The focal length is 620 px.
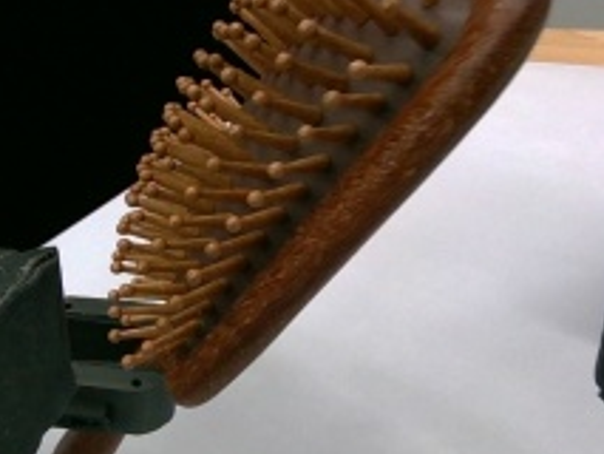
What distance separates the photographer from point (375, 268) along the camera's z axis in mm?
338

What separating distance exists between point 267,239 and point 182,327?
29 millimetres

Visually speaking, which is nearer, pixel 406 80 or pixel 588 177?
pixel 406 80

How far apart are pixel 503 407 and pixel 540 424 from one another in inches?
0.60

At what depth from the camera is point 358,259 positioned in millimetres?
349

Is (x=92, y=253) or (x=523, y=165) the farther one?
(x=92, y=253)

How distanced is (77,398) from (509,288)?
0.205m

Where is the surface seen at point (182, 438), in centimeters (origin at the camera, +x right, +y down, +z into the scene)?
(-5.5, 9.8, 28.2)

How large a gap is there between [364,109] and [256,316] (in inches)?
1.80

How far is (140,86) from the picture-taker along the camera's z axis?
4.577ft

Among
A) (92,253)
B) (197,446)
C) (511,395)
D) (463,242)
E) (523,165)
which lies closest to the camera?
(511,395)

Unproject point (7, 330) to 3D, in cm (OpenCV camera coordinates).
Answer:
(-3.7, 1.3, 7.6)

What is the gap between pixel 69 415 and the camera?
0.180m

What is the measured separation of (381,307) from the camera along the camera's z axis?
31.3cm

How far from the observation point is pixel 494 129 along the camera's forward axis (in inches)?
16.34

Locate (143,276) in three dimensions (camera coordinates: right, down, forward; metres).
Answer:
(-0.040, 0.012, 0.153)

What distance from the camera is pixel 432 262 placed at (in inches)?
12.93

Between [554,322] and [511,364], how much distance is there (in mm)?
30

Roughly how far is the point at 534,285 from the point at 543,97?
0.184m

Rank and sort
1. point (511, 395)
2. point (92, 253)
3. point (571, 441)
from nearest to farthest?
point (571, 441) < point (511, 395) < point (92, 253)

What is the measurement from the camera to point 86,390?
17.5 cm

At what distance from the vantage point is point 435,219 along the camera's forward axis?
0.355 m

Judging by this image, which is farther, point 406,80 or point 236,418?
point 236,418
